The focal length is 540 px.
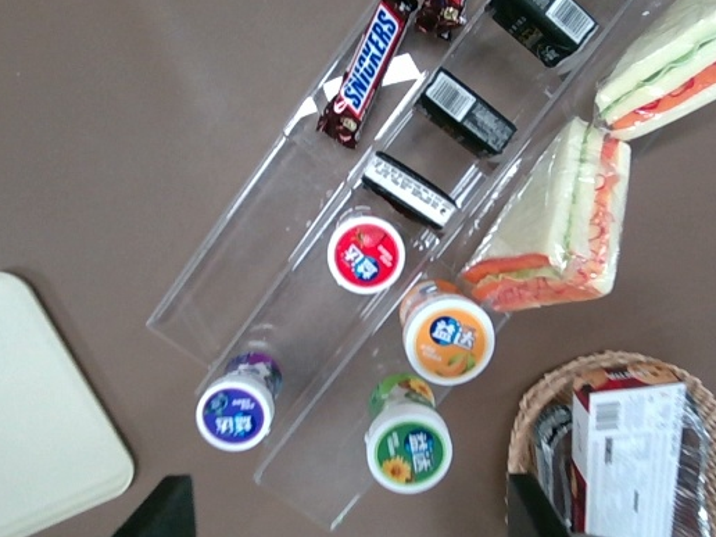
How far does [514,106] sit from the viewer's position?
0.51m

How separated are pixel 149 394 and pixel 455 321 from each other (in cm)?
39.2

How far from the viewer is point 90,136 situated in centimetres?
53.6

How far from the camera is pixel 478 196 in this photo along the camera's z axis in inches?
15.62

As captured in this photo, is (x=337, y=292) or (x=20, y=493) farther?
(x=20, y=493)

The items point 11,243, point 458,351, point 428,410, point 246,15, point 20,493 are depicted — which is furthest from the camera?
point 20,493

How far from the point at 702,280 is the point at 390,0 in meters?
0.42

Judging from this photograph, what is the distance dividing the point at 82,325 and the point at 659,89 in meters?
0.56

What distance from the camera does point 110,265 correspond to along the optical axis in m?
0.55

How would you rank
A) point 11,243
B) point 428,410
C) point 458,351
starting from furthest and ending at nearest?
point 11,243, point 428,410, point 458,351

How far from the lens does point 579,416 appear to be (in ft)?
1.52

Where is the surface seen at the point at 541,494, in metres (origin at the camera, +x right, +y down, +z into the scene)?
(0.042, 0.052, 0.118)

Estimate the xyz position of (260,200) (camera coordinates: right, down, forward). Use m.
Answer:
(-0.096, -0.067, 0.541)

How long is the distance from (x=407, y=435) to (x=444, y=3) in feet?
1.20

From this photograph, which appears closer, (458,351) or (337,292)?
(458,351)

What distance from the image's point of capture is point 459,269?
40.2 centimetres

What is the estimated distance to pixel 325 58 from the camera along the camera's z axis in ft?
1.71

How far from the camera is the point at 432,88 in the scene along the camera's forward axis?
385mm

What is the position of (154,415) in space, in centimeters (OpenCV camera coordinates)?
(-21.7, 15.8, 57.6)

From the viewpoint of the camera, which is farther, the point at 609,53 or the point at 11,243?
the point at 11,243

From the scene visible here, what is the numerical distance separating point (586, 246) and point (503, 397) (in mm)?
309

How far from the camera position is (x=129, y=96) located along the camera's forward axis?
530 mm

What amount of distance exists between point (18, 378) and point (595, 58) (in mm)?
620
